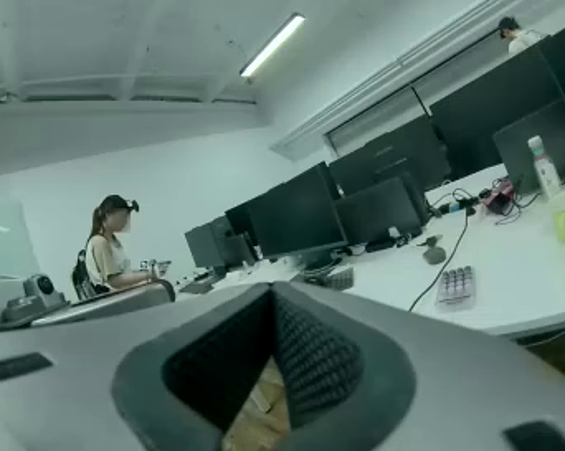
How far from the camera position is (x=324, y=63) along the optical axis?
3.420m

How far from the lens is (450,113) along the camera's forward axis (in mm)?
929

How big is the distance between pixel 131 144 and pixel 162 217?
109.0 cm

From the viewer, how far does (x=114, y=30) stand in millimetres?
1864

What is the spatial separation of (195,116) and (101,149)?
160.1 cm

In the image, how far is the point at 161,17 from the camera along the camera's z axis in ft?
6.050

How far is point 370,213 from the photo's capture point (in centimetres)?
110.5

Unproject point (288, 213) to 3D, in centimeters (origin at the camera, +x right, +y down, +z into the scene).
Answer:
(2.6, -5.0, 112.9)

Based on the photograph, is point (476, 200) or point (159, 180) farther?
point (159, 180)

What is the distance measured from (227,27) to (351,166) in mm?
2815

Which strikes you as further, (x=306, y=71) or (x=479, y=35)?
(x=306, y=71)

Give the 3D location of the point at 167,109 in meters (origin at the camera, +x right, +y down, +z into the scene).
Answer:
(-1.817, -1.720, 3.365)

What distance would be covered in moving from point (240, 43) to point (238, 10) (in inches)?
24.67

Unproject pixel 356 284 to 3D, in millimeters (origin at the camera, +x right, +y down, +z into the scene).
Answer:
(254, 213, 885)

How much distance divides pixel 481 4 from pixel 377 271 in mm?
3485

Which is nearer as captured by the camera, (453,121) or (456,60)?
(453,121)

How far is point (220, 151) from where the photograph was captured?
377.2cm

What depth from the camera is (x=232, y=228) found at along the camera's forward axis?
2.115 m

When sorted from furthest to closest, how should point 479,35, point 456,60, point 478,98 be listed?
1. point 456,60
2. point 479,35
3. point 478,98

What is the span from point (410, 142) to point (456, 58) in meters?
3.169

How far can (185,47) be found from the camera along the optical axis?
259.0 centimetres

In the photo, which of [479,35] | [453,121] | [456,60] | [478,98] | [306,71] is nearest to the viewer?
[478,98]

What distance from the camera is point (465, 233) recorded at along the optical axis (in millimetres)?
765
